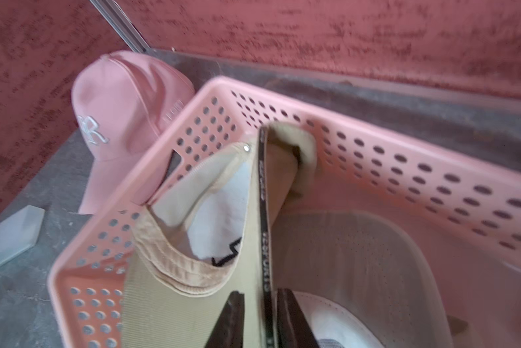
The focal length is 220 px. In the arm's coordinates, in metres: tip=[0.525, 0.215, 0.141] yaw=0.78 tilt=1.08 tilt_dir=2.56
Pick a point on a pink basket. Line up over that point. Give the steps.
Pink basket: pixel (489, 221)
Going straight down, the gripper lands at: (258, 303)
Offset right in the image ~ 0.128 m
Offset up in the image ~ 0.046 m
Image right, in the arm's axes = (cos(yaw), sin(yaw)) = (cos(0.78), sin(0.78)) = (0.711, 0.703)
Image up, in the arm's axes = (-sin(yaw), cos(yaw)) = (-0.703, 0.711)
Move = offset right * image right + offset up * image up = 0.128 * (0.711, 0.703) + 0.046 * (-0.703, 0.711) = (0.059, 0.123) m
Goal = tip + move = (0.525, 0.215) + (0.059, 0.123) = (0.584, 0.338) m
Length of the move = sqrt(0.059**2 + 0.123**2) = 0.136 m
Lined up already (within 0.02 m)? 0.136 >= 0.02, so no
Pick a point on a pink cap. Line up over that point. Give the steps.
Pink cap: pixel (130, 93)
Going straight down, the gripper lands at: (258, 303)
Offset right in the image ~ -0.209 m
Offset up in the image ~ 0.258 m
Image right, in the arm's axes = (cos(yaw), sin(yaw)) = (cos(0.78), sin(0.78)) = (0.711, 0.703)
Image up, in the arm's axes = (-sin(yaw), cos(yaw)) = (-0.703, 0.711)
Move = offset right * image right + offset up * image up = -0.209 * (0.711, 0.703) + 0.258 * (-0.703, 0.711) = (-0.330, 0.037) m
Goal = tip + move = (0.525, 0.215) + (-0.330, 0.037) = (0.195, 0.252) m
Length of the move = sqrt((-0.330)**2 + 0.037**2) = 0.332 m
Lined up already (within 0.02 m)? 0.332 >= 0.02, so no
